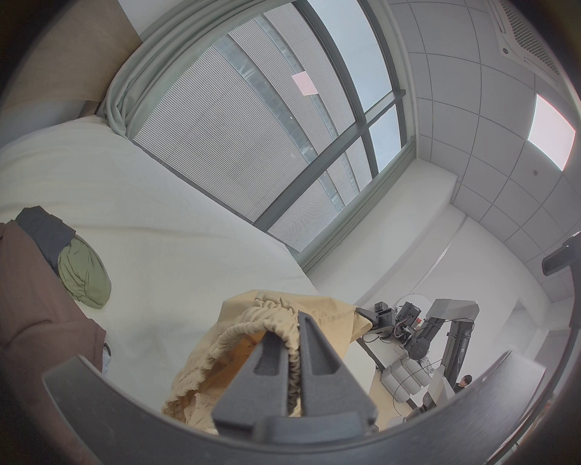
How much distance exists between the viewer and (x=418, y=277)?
2046 mm

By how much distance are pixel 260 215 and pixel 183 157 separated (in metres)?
0.889

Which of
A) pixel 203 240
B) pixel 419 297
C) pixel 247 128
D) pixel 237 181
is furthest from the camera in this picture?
pixel 419 297

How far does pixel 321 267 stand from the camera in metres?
2.232

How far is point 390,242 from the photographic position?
6.195 ft

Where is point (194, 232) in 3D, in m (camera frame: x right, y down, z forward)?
(-0.394, -0.003, 0.584)

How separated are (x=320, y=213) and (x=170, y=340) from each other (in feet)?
6.049

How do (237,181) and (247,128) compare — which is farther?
(237,181)

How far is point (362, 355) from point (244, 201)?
61.14 inches

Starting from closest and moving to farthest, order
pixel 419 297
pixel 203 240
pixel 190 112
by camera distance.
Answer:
pixel 203 240, pixel 190 112, pixel 419 297

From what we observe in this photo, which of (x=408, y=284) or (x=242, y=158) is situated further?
(x=408, y=284)

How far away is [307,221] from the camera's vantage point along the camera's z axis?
73.17 inches

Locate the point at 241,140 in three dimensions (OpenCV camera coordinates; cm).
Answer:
(-36.9, -69.7, 105.6)

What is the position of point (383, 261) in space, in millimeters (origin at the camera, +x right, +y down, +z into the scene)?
(1226, 370, 1855)

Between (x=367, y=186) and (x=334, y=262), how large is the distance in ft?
3.754

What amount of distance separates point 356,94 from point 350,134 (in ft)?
1.414

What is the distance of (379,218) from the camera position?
81.75 inches

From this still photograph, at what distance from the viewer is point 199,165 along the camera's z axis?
100.2cm

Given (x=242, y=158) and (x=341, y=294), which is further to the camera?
(x=341, y=294)

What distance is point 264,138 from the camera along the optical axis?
3.724 ft

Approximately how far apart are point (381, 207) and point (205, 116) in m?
2.353

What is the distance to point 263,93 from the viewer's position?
904 millimetres

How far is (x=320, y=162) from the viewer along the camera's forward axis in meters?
1.476
